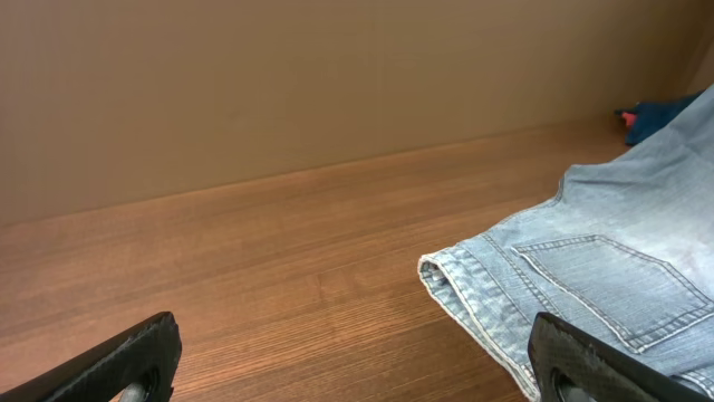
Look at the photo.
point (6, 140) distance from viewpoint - 47 cm.
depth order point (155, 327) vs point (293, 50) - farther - Point (293, 50).
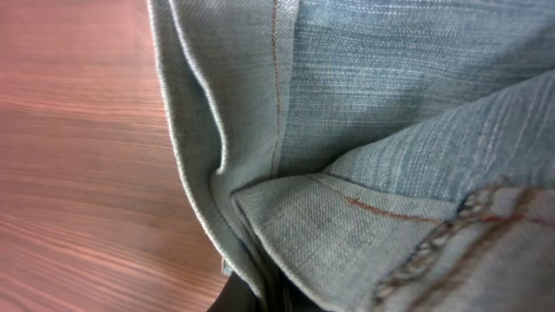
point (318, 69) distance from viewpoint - 19 cm.
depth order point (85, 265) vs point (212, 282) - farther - Point (85, 265).
